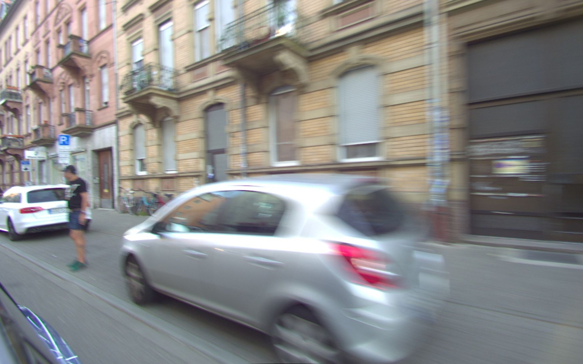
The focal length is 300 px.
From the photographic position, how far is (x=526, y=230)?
527cm

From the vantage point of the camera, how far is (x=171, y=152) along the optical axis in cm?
1177

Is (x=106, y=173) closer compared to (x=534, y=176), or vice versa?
(x=534, y=176)

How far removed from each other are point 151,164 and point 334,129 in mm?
8396

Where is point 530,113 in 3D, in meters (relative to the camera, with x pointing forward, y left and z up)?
(5.23, -4.21, 1.13)

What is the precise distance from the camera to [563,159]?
5.05 metres

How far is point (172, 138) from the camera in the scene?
1178 centimetres

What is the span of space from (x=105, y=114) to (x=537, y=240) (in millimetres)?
16814

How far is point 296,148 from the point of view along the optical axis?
27.2 feet

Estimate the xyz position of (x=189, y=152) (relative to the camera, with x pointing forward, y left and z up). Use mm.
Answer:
(10772, 3480, 980)

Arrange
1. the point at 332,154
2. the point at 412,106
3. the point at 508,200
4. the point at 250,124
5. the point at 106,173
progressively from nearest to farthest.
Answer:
the point at 508,200 → the point at 412,106 → the point at 332,154 → the point at 250,124 → the point at 106,173

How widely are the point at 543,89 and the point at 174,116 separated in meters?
10.2

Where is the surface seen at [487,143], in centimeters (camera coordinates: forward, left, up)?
(566, -375, 68)

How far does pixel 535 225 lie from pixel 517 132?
1599 mm

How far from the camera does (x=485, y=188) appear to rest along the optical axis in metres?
5.68

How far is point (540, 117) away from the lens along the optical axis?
17.0 feet

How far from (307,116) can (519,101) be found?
431 cm

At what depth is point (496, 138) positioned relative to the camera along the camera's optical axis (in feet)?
18.2

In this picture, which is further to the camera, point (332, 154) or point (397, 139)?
point (332, 154)

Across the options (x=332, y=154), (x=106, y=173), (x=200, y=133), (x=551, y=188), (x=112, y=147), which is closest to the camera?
(x=551, y=188)

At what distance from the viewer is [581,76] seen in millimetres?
4857

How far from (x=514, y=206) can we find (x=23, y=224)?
10854mm

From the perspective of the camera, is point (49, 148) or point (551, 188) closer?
point (551, 188)
